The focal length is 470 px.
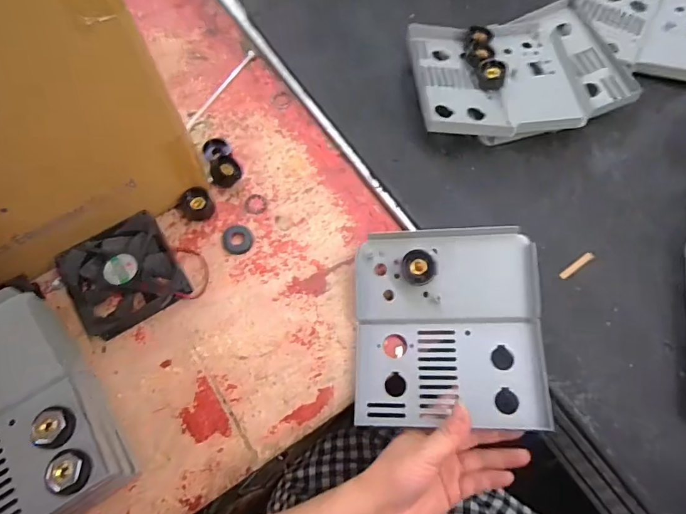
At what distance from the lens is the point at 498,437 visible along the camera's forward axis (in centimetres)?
39.2

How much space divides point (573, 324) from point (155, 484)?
38.7 centimetres

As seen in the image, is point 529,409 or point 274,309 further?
point 274,309

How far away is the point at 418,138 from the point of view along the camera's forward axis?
50.5cm

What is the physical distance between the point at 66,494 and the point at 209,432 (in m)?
0.110

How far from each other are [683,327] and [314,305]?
0.326 meters

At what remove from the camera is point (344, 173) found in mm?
500

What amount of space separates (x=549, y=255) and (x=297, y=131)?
0.295m

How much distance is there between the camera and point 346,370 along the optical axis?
424mm

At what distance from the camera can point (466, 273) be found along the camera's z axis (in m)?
0.422

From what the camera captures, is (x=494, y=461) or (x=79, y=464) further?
(x=494, y=461)

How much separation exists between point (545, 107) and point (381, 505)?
0.419 metres

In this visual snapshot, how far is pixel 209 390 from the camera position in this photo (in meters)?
0.419

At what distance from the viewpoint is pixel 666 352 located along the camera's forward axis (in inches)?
15.75

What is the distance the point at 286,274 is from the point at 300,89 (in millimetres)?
223

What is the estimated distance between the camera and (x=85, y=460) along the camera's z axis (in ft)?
1.134

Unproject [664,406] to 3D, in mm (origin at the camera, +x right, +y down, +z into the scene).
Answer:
(267, 124, 386)

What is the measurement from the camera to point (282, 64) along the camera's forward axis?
548 mm

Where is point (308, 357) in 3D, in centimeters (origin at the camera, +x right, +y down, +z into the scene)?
(-3.2, 9.3, 42.8)

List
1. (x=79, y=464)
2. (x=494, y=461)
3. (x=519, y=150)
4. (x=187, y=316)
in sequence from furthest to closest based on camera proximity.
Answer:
(x=519, y=150)
(x=187, y=316)
(x=494, y=461)
(x=79, y=464)

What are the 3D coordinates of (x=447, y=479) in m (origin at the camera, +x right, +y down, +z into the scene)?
(0.087, 0.186, 0.389)

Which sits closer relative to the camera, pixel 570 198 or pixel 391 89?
pixel 570 198

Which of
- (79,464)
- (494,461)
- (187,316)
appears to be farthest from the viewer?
(187,316)
